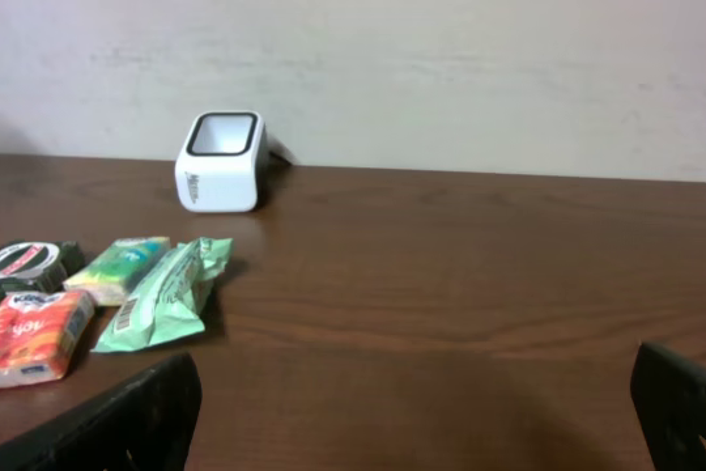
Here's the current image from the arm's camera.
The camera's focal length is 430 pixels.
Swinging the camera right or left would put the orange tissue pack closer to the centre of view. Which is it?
left
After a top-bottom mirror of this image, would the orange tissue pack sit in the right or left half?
left
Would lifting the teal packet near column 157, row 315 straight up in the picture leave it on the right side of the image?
no
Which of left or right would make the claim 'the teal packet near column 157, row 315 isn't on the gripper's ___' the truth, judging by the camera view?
right
